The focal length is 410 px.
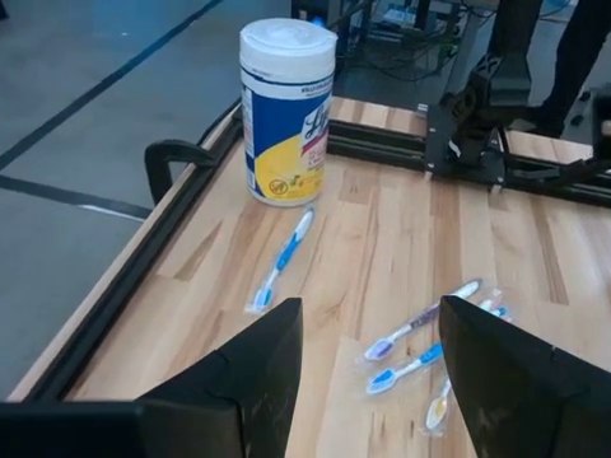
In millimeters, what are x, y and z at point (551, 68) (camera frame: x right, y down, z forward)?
(1834, -1200, 2916)

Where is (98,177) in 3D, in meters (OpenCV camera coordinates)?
(-0.919, -0.230, 1.915)

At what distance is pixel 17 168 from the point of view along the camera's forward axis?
1.94 metres

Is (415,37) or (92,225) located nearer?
(92,225)

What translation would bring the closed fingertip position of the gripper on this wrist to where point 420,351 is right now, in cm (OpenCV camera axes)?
(10.1, 10.8, 31.0)

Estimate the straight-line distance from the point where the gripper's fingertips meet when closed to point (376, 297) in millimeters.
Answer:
369

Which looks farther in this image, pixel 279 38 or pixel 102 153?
pixel 102 153

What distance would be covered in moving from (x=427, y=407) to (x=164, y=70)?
108.11 inches

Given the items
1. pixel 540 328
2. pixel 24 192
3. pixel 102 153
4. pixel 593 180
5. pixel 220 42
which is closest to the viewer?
pixel 540 328

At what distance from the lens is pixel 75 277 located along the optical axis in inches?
60.07

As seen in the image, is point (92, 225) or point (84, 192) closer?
point (92, 225)

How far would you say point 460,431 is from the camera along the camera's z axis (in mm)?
363

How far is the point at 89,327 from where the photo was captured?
1.346ft

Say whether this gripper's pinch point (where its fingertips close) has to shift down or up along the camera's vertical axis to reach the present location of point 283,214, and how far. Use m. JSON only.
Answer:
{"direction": "up", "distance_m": 0.040}

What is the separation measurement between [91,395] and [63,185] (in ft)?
5.75

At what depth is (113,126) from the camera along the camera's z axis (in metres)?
2.20

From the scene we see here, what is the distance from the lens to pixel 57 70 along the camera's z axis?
8.499 feet

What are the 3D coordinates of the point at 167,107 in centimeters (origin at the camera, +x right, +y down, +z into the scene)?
(-76.2, -67.6, 236.2)

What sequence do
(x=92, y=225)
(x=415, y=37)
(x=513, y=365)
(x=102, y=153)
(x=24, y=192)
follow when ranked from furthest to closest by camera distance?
(x=415, y=37), (x=102, y=153), (x=24, y=192), (x=92, y=225), (x=513, y=365)

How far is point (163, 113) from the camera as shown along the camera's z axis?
91.27 inches

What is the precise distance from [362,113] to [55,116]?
2.08m

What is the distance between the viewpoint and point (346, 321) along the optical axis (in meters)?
0.44

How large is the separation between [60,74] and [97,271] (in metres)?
1.63

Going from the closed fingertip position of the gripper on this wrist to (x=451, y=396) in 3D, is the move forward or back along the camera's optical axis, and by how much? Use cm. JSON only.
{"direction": "forward", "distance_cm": 27.9}

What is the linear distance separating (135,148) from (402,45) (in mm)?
1813

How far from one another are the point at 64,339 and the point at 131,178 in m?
1.65

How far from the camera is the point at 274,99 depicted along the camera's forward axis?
45.1cm
